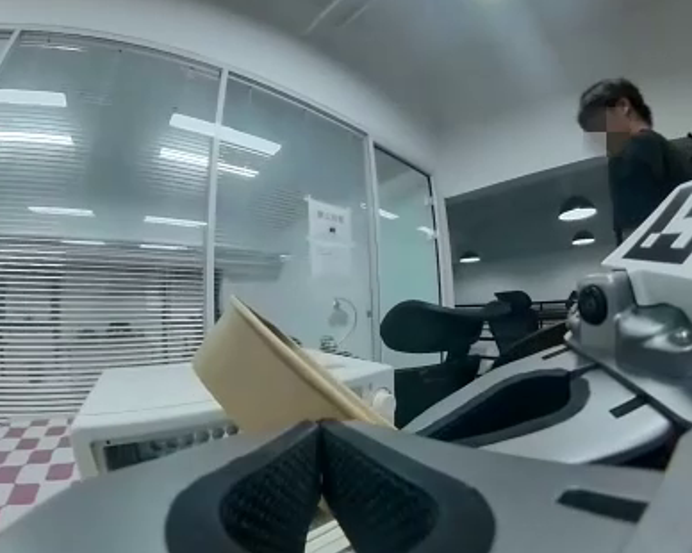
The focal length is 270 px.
Please compute the straight-line distance between the surface at 154,209 and the container at 273,366. (Unit: metres) Use a full sentence.
Answer:
The surface at 154,209 and the container at 273,366 are 1.087m apart.
how far away is the container at 273,366 from the camera in this shot
(Unit: metres) Use a full sentence.
Answer:
From the lens, the container at 273,366 is about 0.119m away.
What distance separates the surface at 170,320 from the camera, in metres? Use a full sentence.
Answer:
Seen from the camera, the surface at 170,320 lies at a depth of 0.891m.
Tell me how far into the scene the surface at 352,346 sits, measured from the camera. (Unit: metres) Use a full sentence.
Answer:
From where the picture was taken, the surface at 352,346 is about 1.528m away.
How far is the surface at 98,220 away from the surface at 352,346, in metres? Use a full sentence.
Answer:
A straight line from the surface at 98,220 to the surface at 352,346 would be 1.372m long.
How far into the scene is the surface at 98,220, counting from the camera, in metres? Use a full sentence.
Answer:
The camera's distance to the surface at 98,220 comes out to 0.733m.
Can you estimate how far the surface at 498,420 is from the surface at 473,136, in metres? Use a full sentence.
Answer:
Between the surface at 473,136 and the surface at 498,420, the distance is 2.796m.
Determine whether the surface at 154,209 is positioned at a distance of less than 0.4m from the camera. Yes or no?
Answer:
no
